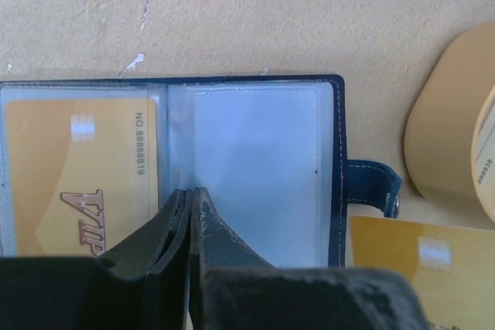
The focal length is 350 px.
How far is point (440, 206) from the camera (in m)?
0.166
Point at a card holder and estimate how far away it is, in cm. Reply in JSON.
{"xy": [252, 139], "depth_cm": 14.6}
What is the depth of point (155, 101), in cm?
13.7
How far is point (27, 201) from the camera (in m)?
0.131
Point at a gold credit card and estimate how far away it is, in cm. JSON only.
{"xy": [80, 141], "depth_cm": 13.2}
